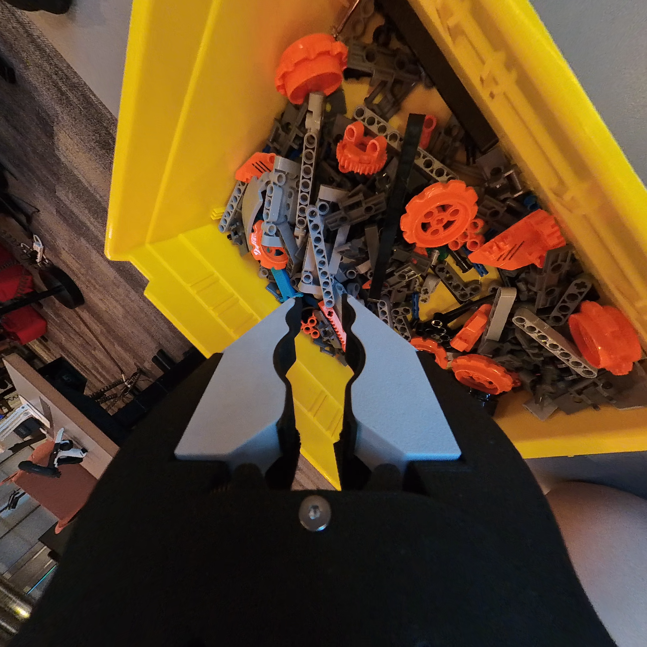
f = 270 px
(1) Estimate the camera's range to the surface at (457,230). [cm] Answer in JSON.
Solution: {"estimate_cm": 15.3}
(2) Estimate the camera's range to the surface at (553,147). [cm] Answer in JSON.
Solution: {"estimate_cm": 7.9}
(3) Estimate the camera's range to the surface at (221,19). [cm] Answer in JSON.
Solution: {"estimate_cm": 10.7}
(4) Estimate the camera's range to the surface at (479,327). [cm] Answer in JSON.
Solution: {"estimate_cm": 18.3}
